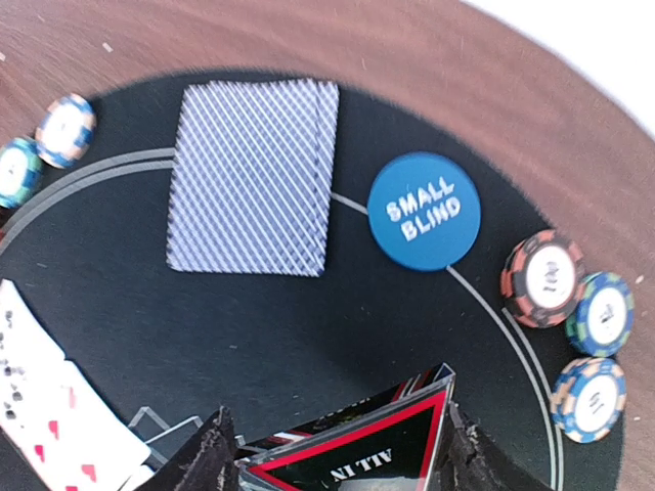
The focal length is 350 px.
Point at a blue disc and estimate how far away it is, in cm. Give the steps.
Location: (424, 202)
Endpoints: (382, 170), (465, 253)
Size in pixels = sqrt((465 - 382)^2 + (253 - 170)^2) = 117 px
Real size ≈ 4.9 cm
Depth = focal length * real size / size in pixels = 350 * 4.9 / 117 = 14.7 cm
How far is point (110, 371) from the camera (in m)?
0.132
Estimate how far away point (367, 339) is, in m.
0.135
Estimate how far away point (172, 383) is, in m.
0.132
